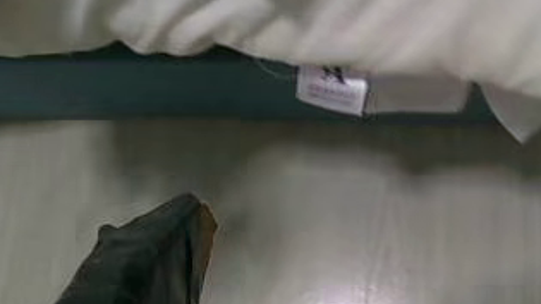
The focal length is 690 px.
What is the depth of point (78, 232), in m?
0.692
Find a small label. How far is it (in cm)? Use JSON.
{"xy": [334, 88], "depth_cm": 38.5}
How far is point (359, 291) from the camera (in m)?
0.657
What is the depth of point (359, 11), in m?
0.323
